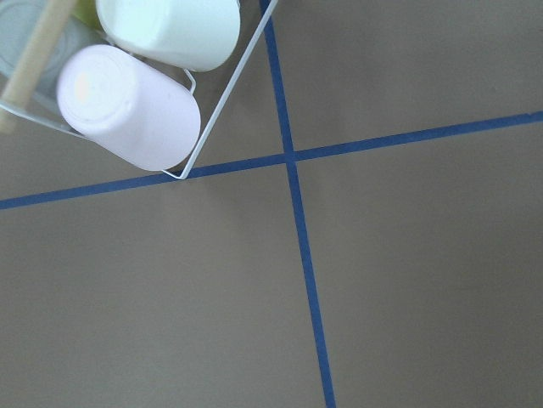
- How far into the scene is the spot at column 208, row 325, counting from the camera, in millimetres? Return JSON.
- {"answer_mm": 402}
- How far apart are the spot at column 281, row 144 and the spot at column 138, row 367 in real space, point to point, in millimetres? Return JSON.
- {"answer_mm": 272}
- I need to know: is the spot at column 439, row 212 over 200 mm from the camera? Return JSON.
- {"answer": true}
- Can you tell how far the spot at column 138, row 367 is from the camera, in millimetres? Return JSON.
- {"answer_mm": 407}
